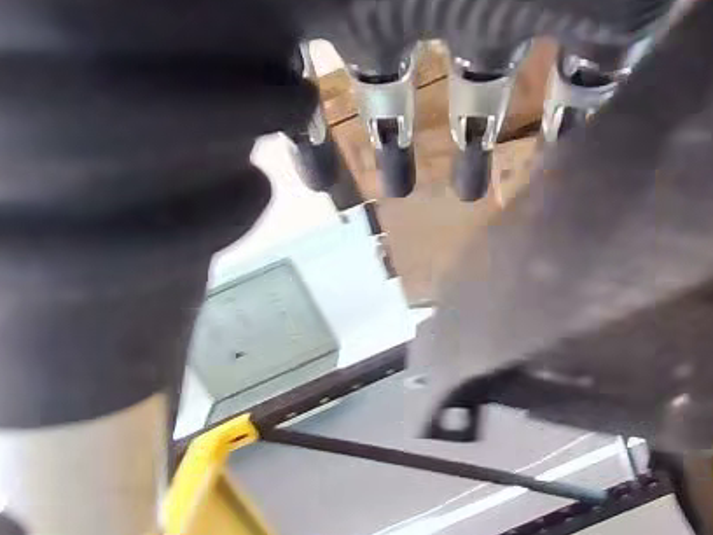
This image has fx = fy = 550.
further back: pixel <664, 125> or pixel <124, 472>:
pixel <124, 472>
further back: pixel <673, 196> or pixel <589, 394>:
pixel <589, 394>
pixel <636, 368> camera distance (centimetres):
8.4
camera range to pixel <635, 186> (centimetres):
6.6
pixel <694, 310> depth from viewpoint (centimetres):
6.9
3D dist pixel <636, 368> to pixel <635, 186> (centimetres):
3.3
